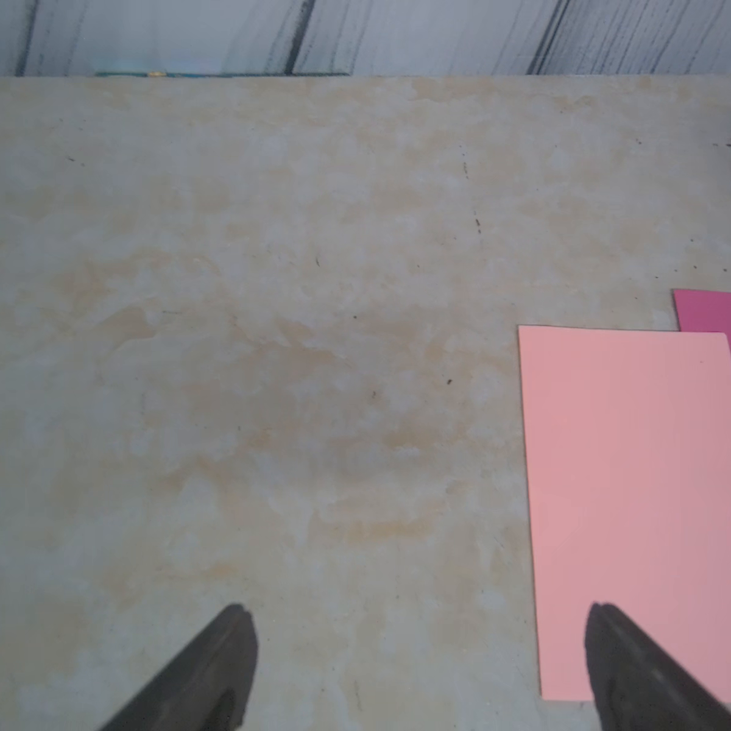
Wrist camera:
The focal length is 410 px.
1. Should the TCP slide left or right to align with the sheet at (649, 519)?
Right.
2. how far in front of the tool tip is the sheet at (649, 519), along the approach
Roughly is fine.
5 inches.
